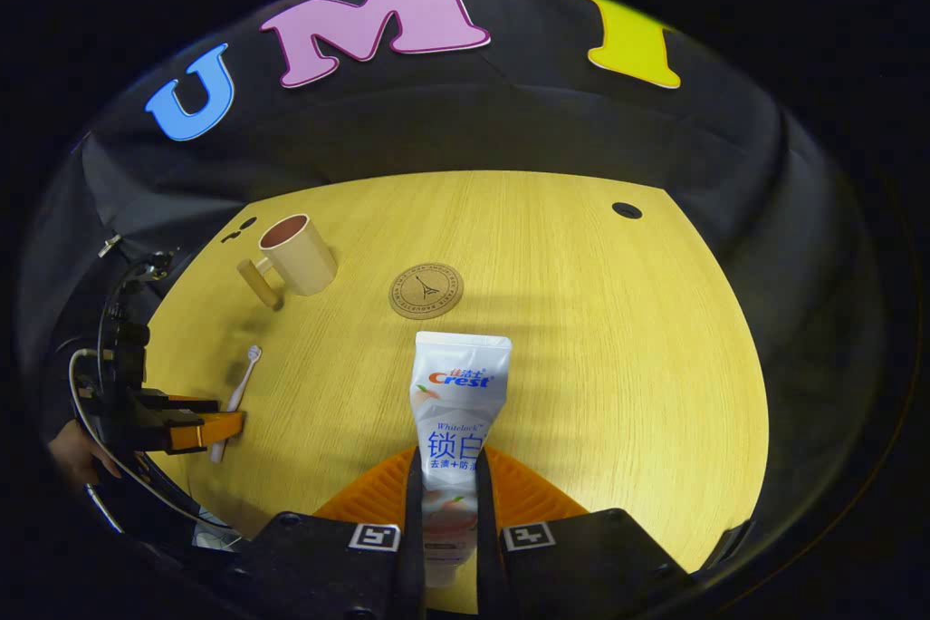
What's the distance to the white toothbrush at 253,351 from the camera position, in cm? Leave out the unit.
33.3
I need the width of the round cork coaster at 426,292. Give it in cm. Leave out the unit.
9.1
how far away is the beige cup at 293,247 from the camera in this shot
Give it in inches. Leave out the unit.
12.7
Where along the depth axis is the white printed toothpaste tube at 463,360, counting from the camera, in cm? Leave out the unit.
13.1
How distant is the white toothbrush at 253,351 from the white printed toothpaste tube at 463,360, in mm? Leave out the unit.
337
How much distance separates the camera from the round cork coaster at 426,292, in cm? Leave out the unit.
35.8
